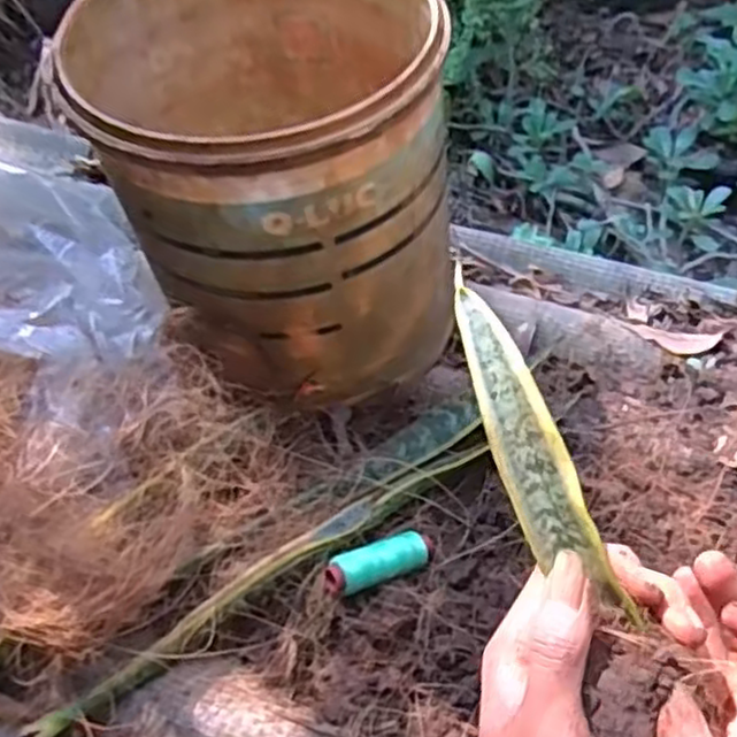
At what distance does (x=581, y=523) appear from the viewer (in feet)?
0.87

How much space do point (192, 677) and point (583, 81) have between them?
2.00 metres

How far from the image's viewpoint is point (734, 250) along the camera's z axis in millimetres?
1798

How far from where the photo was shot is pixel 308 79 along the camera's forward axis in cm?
53.5

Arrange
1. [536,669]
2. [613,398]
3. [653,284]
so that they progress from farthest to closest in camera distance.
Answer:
[653,284]
[613,398]
[536,669]

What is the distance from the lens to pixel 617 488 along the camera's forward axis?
43.1 cm

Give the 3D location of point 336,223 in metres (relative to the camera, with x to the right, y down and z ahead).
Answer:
(-0.012, -0.065, 0.403)

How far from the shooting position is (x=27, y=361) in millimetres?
476

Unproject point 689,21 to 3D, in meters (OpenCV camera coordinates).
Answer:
(0.854, -0.897, 2.201)

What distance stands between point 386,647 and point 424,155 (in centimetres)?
24.4

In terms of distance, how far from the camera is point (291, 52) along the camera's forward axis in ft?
1.72

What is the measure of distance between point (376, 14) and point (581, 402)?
0.25 meters

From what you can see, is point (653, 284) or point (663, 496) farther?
point (653, 284)

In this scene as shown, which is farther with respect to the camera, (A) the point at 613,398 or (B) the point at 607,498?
(A) the point at 613,398

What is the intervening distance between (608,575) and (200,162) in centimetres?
23.7

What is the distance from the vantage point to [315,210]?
39.4 centimetres

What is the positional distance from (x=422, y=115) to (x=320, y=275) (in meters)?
0.09

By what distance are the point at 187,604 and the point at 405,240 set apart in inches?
8.65

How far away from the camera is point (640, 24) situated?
7.290ft

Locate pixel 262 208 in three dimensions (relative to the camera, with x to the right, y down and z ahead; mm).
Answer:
(-44, -68, 388)

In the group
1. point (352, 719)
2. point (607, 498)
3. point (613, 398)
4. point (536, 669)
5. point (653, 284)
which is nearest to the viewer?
point (536, 669)

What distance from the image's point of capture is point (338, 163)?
379 mm
